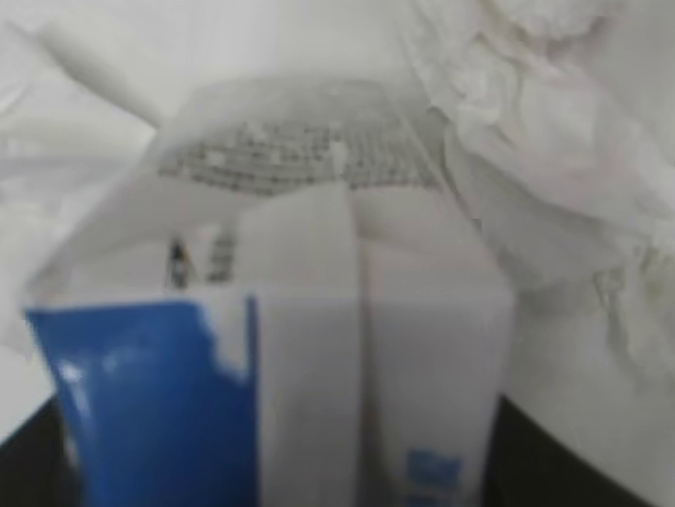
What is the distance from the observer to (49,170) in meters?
0.152

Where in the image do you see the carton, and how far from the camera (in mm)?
(311, 276), 62 mm

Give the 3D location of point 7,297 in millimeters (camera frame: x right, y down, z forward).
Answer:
(-69, 9, 160)

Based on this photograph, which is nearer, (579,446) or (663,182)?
(663,182)

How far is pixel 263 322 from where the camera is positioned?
0.060 metres

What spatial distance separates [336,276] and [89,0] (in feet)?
0.391

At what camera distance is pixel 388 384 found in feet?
0.213

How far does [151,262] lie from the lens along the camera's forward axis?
0.065 meters

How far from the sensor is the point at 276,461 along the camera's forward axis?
65mm

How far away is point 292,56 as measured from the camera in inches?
6.35

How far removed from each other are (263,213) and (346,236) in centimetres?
1.1

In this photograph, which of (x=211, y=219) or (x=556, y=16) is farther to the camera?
(x=556, y=16)

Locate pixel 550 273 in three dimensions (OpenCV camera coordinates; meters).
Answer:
(0.041, 0.004, 0.155)

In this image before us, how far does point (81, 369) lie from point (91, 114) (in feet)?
0.330

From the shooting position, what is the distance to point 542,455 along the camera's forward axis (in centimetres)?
8.3

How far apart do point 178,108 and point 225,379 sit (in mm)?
112

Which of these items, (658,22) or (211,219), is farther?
(658,22)

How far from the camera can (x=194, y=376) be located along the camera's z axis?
61 mm
